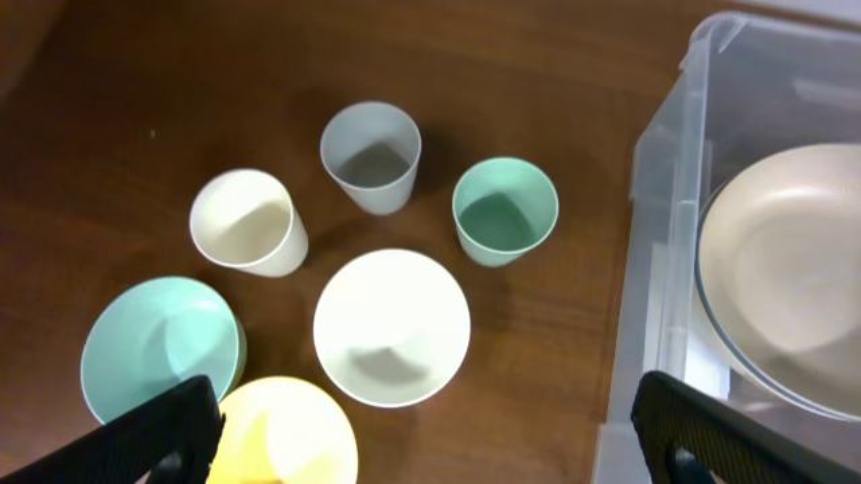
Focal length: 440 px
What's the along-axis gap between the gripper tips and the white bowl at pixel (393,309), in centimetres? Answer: 24.6 cm ahead.
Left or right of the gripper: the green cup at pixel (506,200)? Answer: Confirmed: right.
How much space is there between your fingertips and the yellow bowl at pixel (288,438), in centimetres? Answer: 31.0 cm.
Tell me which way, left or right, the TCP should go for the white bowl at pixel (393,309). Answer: Left, that's it.
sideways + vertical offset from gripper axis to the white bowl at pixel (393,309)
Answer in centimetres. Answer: To center the white bowl at pixel (393,309) on the tool axis, the gripper moves 3.3 cm to the left and 14.8 cm down.
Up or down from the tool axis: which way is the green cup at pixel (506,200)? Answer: For pointing at the green cup at pixel (506,200), the required vertical shift in the gripper frame is down.
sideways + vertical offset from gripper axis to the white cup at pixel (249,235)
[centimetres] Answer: Aligning the claw with the white cup at pixel (249,235) in gripper coordinates takes 15.8 cm to the left and 8.9 cm down.
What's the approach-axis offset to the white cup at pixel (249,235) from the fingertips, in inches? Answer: Approx. 10.7 in.
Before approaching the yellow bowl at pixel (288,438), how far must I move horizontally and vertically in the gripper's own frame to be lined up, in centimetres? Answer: It's 11.6 cm to the left and 22.7 cm down.
